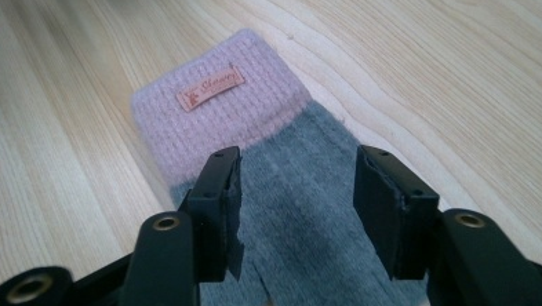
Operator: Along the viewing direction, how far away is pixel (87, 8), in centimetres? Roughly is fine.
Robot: Approx. 22 centimetres
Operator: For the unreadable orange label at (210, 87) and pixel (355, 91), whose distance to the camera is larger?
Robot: Pixel (355, 91)
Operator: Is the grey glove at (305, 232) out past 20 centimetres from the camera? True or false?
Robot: False
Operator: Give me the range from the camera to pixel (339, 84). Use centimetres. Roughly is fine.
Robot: Approx. 19 centimetres
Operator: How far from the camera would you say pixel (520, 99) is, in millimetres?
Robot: Approx. 178 millimetres
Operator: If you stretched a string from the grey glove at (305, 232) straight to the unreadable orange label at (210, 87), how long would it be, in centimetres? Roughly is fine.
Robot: Approx. 8 centimetres
